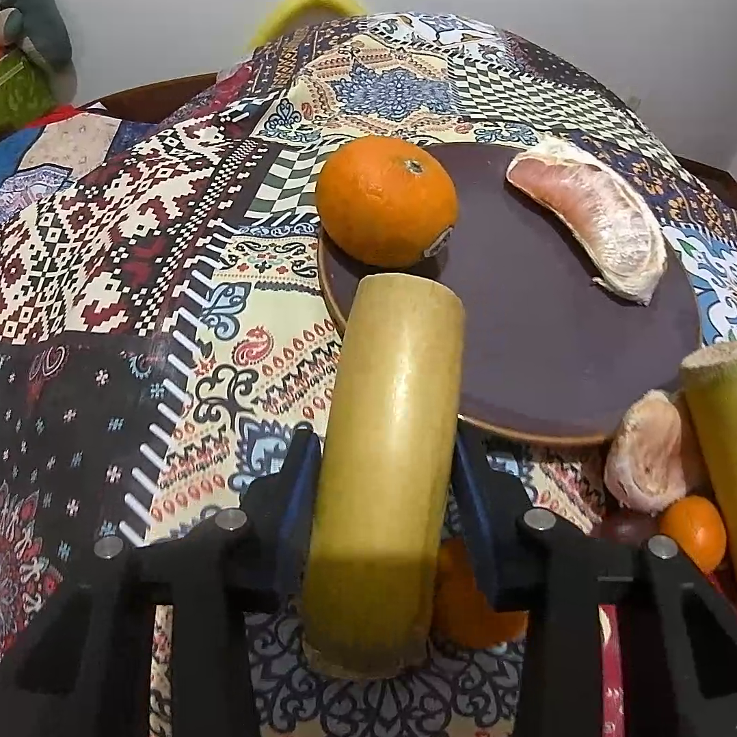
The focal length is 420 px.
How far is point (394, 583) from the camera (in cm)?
8.7
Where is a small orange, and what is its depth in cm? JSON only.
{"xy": [387, 202], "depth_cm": 15.7}
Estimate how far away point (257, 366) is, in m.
0.151
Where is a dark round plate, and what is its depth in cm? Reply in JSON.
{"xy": [558, 357], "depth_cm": 16.8}
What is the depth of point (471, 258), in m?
0.198
